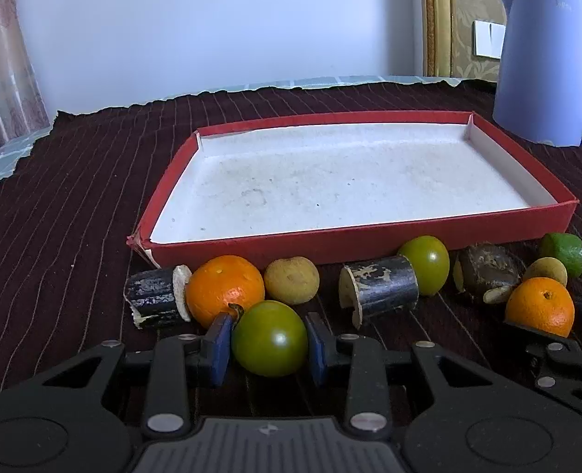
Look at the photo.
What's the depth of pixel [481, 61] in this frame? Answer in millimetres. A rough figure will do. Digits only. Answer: 681
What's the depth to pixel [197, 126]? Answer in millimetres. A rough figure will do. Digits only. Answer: 459
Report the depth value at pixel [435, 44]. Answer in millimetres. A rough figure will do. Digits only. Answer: 672
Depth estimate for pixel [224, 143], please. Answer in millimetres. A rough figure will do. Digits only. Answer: 353
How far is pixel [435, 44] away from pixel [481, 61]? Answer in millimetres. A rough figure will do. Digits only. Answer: 135
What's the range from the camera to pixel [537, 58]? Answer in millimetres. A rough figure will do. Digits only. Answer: 311
